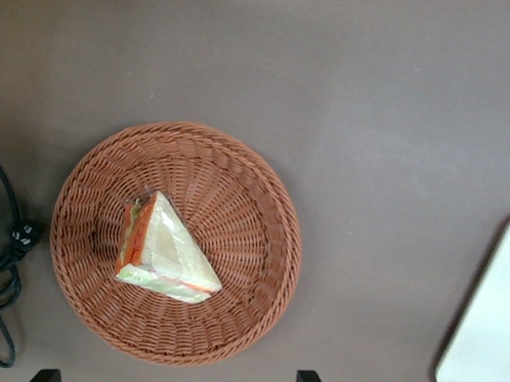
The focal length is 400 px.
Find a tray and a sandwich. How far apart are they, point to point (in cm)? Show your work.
Tray: at (497, 350), depth ≈ 52.3 cm
Sandwich: at (162, 252), depth ≈ 41.0 cm
Gap in the image plane ≈ 44.9 cm
Depth gap = 52.3 − 41.0 = 11.3 cm
Straight-line distance = √(gap in the image plane² + depth gap²) = √(44.9² + 11.3²) = 46.3 cm
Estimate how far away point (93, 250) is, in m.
0.511
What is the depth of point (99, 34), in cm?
45.2
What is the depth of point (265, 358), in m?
0.552
